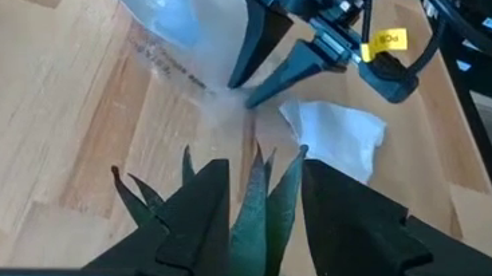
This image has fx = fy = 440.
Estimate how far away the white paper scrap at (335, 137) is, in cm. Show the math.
True size: about 7.9 cm
Edge pixels: (287, 122), (375, 150)
Size in pixels = sqrt((375 - 287)^2 + (150 - 122)^2) = 92 px
Depth = focal length * true size / size in pixels = 440 * 7.9 / 92 = 37.8 cm
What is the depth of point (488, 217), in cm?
35.9
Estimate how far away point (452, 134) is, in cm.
41.7
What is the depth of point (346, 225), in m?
0.075
